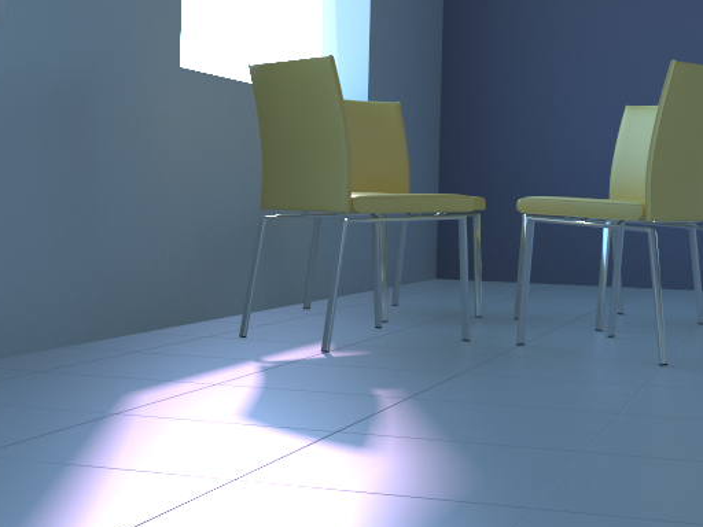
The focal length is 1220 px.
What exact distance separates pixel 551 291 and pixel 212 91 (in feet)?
6.62

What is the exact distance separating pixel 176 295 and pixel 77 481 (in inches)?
72.6

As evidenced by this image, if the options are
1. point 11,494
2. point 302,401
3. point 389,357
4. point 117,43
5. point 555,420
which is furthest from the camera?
point 117,43

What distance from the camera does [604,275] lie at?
3459 millimetres

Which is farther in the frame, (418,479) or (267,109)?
(267,109)

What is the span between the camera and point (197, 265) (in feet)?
11.5

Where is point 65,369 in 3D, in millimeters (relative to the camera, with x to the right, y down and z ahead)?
(-578, 215, 2553)

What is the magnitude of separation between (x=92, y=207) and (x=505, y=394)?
122 cm

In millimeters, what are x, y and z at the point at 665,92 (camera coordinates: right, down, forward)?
(718, -391, 2728)

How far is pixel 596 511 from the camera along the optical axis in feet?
4.71

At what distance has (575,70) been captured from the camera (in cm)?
542

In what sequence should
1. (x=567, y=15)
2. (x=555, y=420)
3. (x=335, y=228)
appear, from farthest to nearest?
1. (x=567, y=15)
2. (x=335, y=228)
3. (x=555, y=420)

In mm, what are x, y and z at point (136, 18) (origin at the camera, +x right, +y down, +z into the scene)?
(-545, -626, 3148)

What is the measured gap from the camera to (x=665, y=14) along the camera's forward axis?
5.26 meters

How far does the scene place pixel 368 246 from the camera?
4819 mm

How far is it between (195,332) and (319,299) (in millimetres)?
1137

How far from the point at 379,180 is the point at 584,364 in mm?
1466

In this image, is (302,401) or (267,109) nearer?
(302,401)

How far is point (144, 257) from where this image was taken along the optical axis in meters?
3.24

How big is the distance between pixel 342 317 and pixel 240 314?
1.02ft

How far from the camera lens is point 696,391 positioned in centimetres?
237

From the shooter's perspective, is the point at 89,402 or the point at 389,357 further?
the point at 389,357

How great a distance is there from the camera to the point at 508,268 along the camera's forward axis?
18.3 feet
